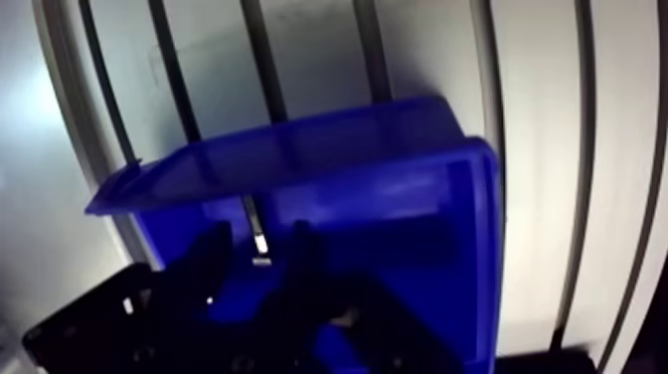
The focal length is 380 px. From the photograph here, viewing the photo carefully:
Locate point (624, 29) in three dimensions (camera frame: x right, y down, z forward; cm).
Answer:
(13.8, -7.9, 12.5)

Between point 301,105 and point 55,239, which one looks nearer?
point 301,105

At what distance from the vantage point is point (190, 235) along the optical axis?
202 mm

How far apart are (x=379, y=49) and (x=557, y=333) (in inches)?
8.76

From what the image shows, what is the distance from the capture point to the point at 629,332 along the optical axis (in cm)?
20.4

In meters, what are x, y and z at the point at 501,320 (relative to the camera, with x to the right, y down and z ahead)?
(0.108, 0.078, 0.214)

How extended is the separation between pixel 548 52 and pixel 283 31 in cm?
12.0

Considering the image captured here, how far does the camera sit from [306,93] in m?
0.171

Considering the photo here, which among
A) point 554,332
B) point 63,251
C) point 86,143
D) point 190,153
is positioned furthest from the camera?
point 63,251

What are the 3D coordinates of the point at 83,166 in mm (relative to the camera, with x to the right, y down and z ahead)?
(-152, -19, 199)

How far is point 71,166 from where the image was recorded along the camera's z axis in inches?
8.00

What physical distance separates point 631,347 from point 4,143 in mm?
506

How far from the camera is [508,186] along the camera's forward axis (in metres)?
0.174

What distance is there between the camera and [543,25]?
0.445 ft

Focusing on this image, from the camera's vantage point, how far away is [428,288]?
183 millimetres

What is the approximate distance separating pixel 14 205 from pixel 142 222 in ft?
0.572

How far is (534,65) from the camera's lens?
0.145 meters

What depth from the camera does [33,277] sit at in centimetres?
27.5

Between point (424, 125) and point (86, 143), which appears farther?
point (86, 143)

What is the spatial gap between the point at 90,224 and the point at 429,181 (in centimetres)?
21.7

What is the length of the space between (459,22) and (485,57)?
0.84 inches

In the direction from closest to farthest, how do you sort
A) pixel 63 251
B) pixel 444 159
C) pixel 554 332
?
pixel 444 159 → pixel 554 332 → pixel 63 251
